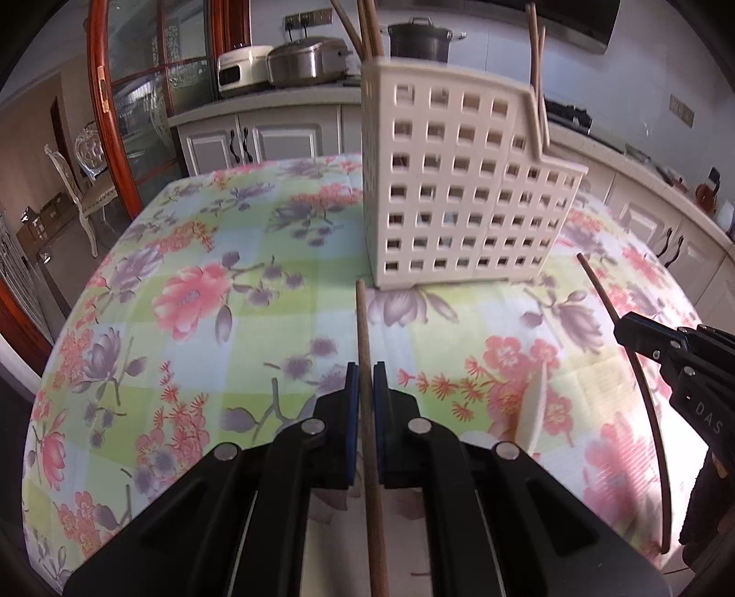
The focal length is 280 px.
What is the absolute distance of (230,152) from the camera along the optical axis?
84.0 cm

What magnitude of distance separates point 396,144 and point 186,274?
20.8 cm

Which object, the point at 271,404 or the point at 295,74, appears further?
the point at 295,74

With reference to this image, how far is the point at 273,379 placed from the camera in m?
0.156

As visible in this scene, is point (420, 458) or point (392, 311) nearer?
point (420, 458)

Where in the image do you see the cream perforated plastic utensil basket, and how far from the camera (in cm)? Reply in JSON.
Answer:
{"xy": [460, 198], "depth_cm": 15.2}

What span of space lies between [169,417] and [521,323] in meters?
0.246

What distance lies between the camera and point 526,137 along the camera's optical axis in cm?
12.0

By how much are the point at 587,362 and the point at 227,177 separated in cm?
49.9

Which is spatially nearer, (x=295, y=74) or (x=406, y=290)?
(x=406, y=290)

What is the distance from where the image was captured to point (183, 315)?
187 mm

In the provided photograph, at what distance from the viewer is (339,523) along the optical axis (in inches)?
4.06

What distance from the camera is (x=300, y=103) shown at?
62.9 centimetres

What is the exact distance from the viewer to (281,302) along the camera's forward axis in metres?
0.197

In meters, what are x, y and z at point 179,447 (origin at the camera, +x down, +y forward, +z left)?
(0.083, 0.121, 0.107)

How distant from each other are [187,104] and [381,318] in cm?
153.9

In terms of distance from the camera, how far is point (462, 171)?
0.456 ft

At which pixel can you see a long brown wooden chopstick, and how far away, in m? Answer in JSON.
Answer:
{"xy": [365, 331], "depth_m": 0.149}

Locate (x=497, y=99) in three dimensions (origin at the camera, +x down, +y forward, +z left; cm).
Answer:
(-10.3, 10.5, -6.7)
